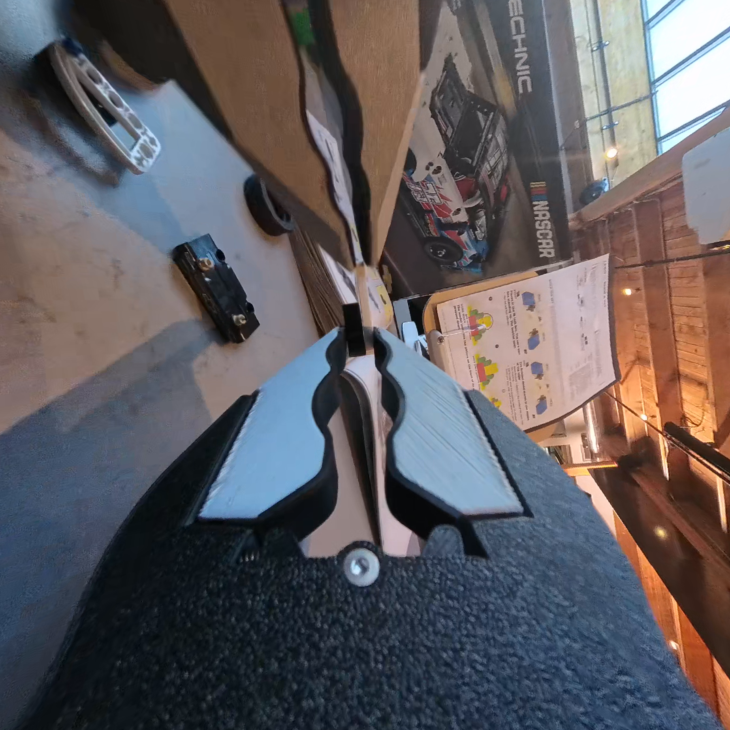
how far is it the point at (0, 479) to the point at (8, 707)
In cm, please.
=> About 5.7 cm.
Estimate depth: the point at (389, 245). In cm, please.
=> Estimated at 47.0 cm.
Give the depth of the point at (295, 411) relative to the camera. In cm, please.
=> That's 8.9 cm.
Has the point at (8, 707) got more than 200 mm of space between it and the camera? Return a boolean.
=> false
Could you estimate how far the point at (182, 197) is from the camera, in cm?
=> 16.5 cm from the camera.
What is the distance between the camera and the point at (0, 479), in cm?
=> Close to 8.7 cm.
